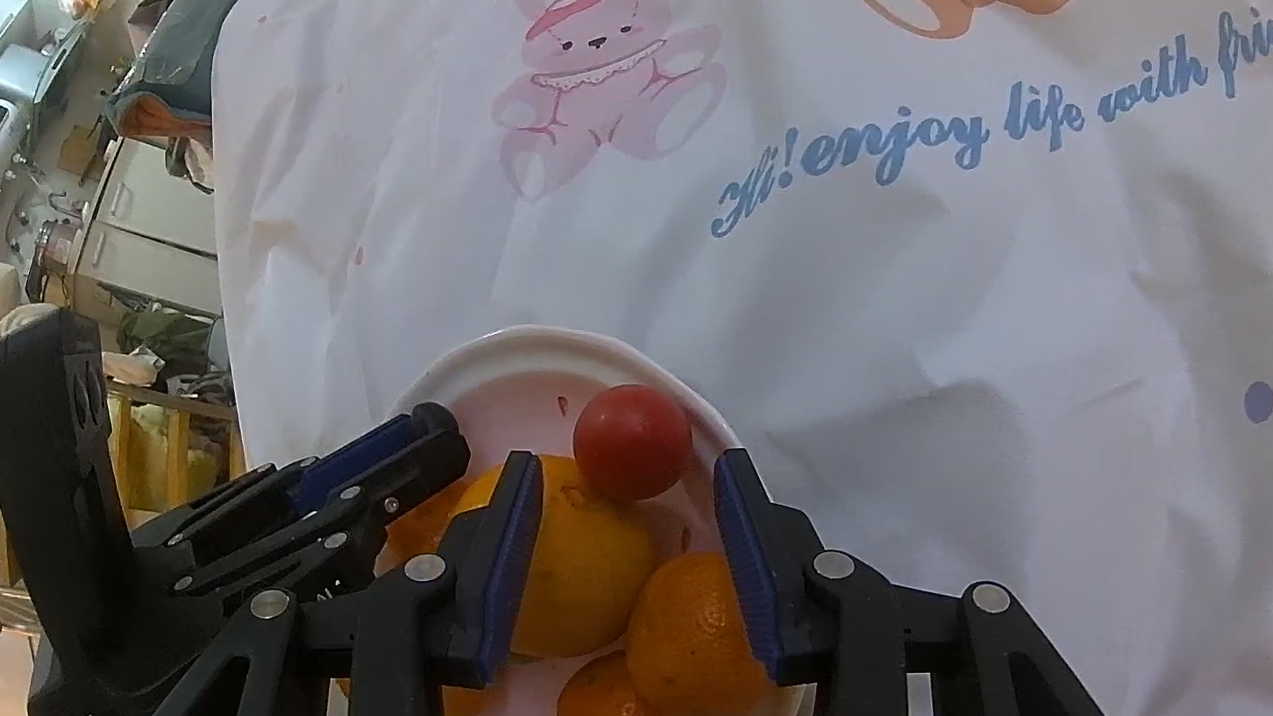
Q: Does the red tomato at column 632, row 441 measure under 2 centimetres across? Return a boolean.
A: false
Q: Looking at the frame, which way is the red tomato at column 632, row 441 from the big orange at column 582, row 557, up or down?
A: up
